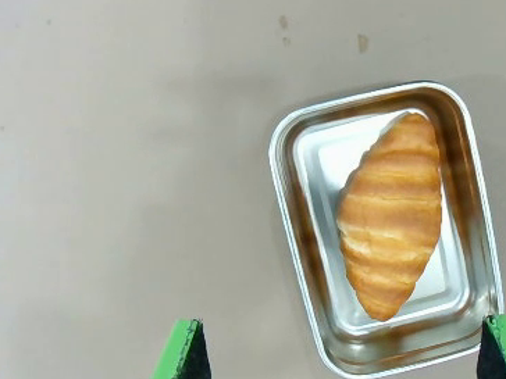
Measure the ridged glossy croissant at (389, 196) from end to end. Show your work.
True span ≈ 13.1 cm
Edges: (389, 128), (389, 317)
Span in pixels = 317 - 128 = 189 px
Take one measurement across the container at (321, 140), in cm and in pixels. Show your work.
True span ≈ 20.3 cm
Edges: (358, 95), (423, 365)
Span in pixels = √((423 - 358)² + (365 - 95)²) = 278 px
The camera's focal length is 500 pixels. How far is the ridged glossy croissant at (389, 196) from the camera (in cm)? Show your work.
Distance = focal length × true span / span in pixels = 500 × 13.1 / 189 = 34.7 cm
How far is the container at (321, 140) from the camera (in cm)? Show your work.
Distance = focal length × true span / span in pixels = 500 × 20.3 / 278 = 36.5 cm
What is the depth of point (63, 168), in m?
0.358
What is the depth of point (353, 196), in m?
0.331
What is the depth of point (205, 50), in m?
0.347
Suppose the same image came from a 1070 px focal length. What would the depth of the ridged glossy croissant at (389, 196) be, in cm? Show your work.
Distance = focal length × true span / span in pixels = 1070 × 13.1 / 189 = 74.2 cm
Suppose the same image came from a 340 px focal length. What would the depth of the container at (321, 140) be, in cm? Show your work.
Distance = focal length × true span / span in pixels = 340 × 20.3 / 278 = 24.8 cm
